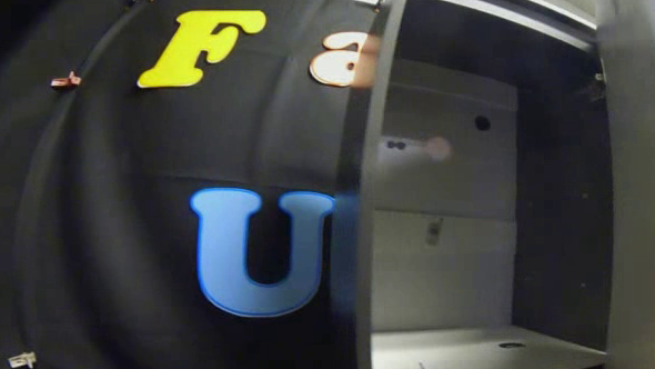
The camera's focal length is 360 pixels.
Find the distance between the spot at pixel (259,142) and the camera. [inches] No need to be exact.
32
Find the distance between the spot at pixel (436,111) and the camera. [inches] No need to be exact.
27
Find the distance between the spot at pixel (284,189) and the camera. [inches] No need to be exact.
31
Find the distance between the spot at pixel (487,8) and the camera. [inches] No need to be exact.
18
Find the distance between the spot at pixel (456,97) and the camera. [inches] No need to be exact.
28
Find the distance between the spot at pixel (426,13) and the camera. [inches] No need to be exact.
20
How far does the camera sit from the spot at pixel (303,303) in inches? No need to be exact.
28
